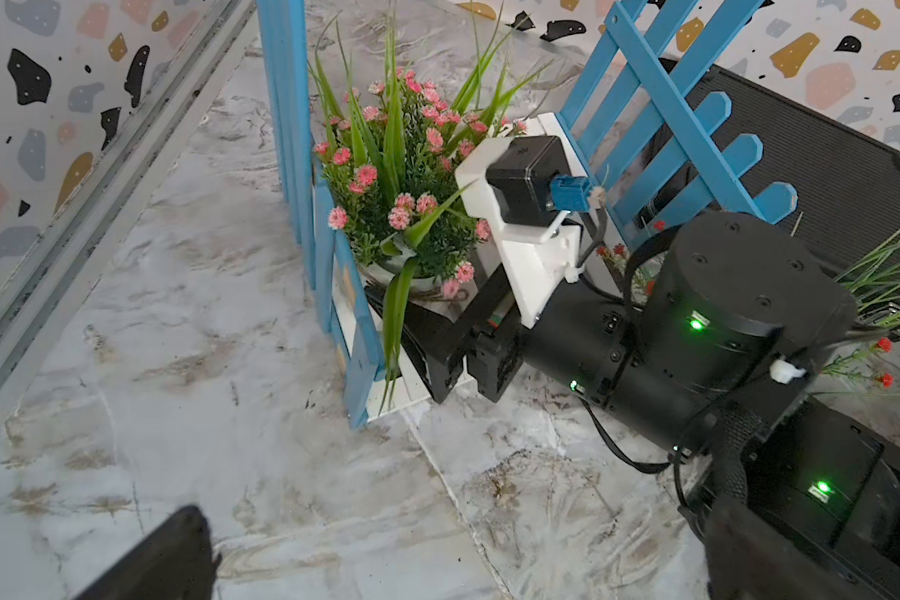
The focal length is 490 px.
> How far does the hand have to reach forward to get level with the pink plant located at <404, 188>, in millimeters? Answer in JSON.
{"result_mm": 182}
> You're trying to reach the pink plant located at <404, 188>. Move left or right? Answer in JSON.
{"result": "left"}
